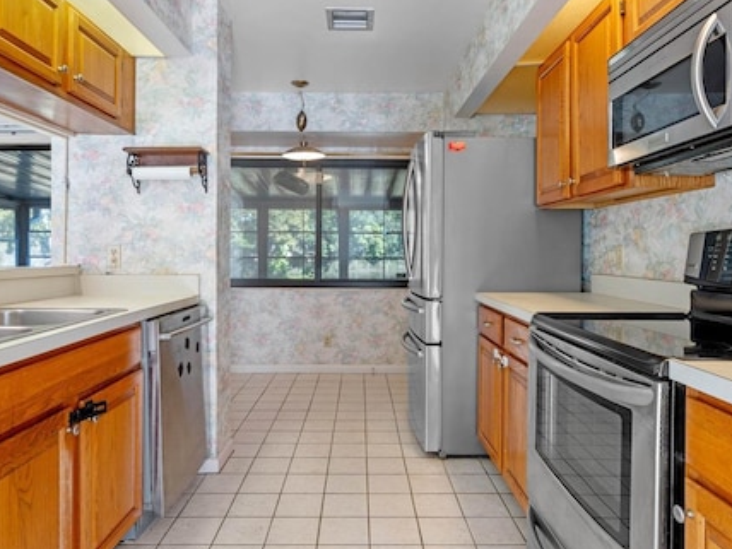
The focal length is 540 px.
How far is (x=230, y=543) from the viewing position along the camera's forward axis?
2.09 m

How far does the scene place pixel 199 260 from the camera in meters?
2.66

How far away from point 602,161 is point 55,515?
2157 mm

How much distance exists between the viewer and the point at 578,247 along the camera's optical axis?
2.94 meters

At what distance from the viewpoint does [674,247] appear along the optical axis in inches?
85.4

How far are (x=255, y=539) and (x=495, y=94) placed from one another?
9.39ft

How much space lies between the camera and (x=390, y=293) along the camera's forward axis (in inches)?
201

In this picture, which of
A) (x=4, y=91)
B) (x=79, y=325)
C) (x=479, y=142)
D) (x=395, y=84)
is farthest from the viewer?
(x=395, y=84)

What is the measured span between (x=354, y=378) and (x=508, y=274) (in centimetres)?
233

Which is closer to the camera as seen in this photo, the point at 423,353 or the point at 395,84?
the point at 423,353

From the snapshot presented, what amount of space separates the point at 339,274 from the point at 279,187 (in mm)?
1022

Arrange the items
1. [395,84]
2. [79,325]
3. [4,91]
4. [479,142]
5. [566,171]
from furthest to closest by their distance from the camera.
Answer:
[395,84] > [479,142] > [566,171] > [4,91] > [79,325]

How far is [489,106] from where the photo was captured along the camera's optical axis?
3761 mm

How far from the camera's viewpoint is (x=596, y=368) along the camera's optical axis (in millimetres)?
1411

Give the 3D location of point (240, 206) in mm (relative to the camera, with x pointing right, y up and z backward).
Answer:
(-1219, 666, -5161)

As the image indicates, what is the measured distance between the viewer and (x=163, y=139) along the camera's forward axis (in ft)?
8.69

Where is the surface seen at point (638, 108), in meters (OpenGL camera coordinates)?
(0.89, 0.55, -1.75)

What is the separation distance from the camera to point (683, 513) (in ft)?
3.70

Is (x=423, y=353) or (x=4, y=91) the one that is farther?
(x=423, y=353)

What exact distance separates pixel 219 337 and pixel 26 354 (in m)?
1.38

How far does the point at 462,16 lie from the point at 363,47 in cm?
70

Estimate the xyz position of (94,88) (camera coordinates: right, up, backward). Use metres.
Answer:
(-1.17, 0.80, -2.27)

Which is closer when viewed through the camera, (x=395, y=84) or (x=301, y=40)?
(x=301, y=40)
